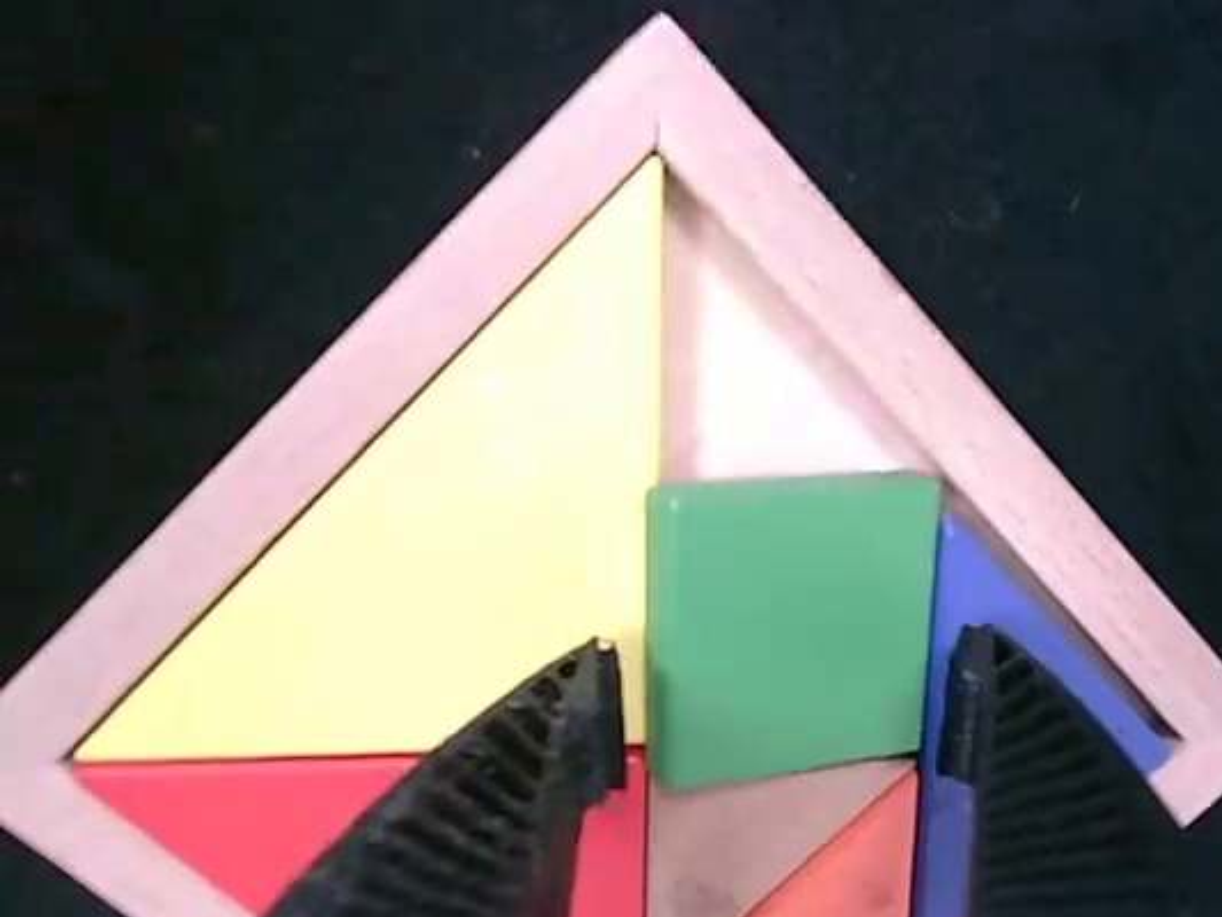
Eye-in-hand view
<question>Which side of the yellow triangle at (475, 544), left or right in the camera view, faces away from the red triangle at (246, 824)?</question>
<answer>right</answer>
<question>In a coordinate system for this image where y increases upward, would the red triangle at (246, 824) get a lower y value than the green square?</question>
<answer>yes</answer>
<question>If the green square is going to bump into the red triangle at (246, 824) by moving sideways, it has to move which way in the picture, left or right?</question>
<answer>left</answer>
<question>Which of the yellow triangle at (475, 544) or the red triangle at (246, 824) survives longer if the picture is cropped upward from its bottom?</question>
<answer>the yellow triangle</answer>
<question>If I nudge the yellow triangle at (475, 544) away from the green square, which way does it travel in the photo, left or right?</question>
<answer>left</answer>
